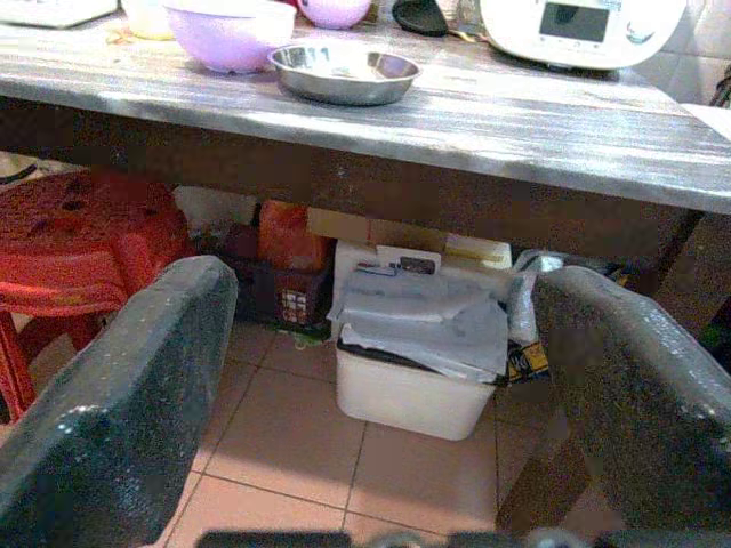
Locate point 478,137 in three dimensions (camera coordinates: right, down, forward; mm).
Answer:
(100, -114, 410)

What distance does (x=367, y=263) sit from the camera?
1011 millimetres

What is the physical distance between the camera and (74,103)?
428 mm

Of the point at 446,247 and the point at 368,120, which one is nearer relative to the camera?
the point at 368,120

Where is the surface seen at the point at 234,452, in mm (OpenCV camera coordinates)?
(-260, 374, 925)

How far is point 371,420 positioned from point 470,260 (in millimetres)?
410

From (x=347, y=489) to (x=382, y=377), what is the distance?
22.2 centimetres

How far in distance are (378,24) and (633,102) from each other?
528 mm

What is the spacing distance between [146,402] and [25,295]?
2.452 ft

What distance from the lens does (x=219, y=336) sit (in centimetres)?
8.9

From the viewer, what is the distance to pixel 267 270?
1113mm

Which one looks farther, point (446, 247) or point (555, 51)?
point (446, 247)

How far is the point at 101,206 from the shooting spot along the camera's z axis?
2.458 feet

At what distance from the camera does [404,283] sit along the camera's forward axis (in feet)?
3.155

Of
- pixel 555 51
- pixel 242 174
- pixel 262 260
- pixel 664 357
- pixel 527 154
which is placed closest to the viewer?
pixel 664 357

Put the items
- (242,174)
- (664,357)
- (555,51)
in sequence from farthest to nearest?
(555,51)
(242,174)
(664,357)

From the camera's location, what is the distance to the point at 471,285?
3.188ft

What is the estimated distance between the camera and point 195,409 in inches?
3.12

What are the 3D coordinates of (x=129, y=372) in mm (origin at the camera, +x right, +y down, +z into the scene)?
(-31, 14, 61)

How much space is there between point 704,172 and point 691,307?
0.438ft

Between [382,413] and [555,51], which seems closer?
[555,51]

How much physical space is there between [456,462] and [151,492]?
3.216 ft

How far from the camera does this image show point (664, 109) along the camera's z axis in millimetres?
569
